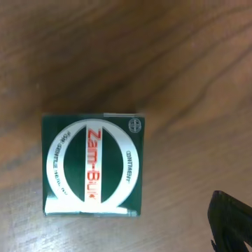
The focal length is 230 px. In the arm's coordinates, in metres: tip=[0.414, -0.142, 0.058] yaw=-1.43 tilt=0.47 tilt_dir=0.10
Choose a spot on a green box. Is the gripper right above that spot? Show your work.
Green box: pixel (92, 164)
Spot straight below the gripper: (94, 185)
Offset right in the image ≈ -0.001 m
Offset up in the image ≈ 0.012 m
Image right, in the arm's axes = (cos(yaw), sin(yaw)) = (cos(-1.43), sin(-1.43)) = (0.140, -0.990)
Image up, in the arm's axes = (-sin(yaw), cos(yaw)) = (0.990, 0.140)
Move = offset right · image right + offset up · image up = -0.001 · (0.140, -0.990) + 0.012 · (0.990, 0.140) = (0.012, 0.003) m
Goal = tip + move = (0.414, -0.142) + (0.012, 0.003) = (0.426, -0.139) m
Length of the move = √(0.012² + 0.003²) = 0.012 m
Lined up (within 0.02 m)? 0.012 < 0.02, so yes
